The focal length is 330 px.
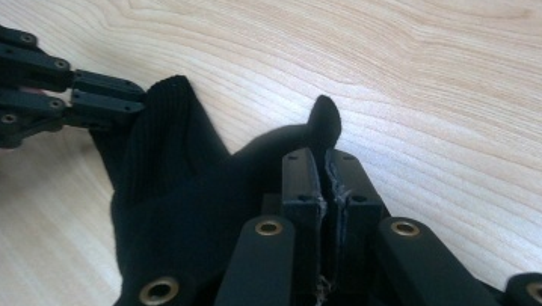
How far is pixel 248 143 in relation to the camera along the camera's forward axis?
7.78 inches

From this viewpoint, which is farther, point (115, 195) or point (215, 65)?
point (215, 65)

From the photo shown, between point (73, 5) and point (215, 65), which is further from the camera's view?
point (73, 5)

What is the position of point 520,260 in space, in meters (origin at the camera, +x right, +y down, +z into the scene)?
(0.110, 0.047, 0.138)

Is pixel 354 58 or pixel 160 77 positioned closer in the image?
pixel 354 58

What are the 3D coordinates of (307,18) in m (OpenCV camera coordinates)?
(0.027, -0.098, 0.240)

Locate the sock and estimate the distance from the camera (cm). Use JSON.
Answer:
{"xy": [184, 192], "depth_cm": 18.8}

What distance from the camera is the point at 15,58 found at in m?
0.181

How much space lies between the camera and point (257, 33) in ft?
0.805

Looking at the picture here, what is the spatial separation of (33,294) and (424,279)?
0.216 m

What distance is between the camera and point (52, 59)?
19.5cm

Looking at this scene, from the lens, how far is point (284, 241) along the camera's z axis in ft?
0.225

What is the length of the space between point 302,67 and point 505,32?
126 millimetres

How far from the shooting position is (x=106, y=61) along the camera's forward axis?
0.273 m

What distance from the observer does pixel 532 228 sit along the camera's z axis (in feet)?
0.468

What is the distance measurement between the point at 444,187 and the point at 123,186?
0.177 meters

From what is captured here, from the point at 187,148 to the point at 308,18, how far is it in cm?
12.8

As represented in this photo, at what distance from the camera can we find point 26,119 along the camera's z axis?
0.173 metres
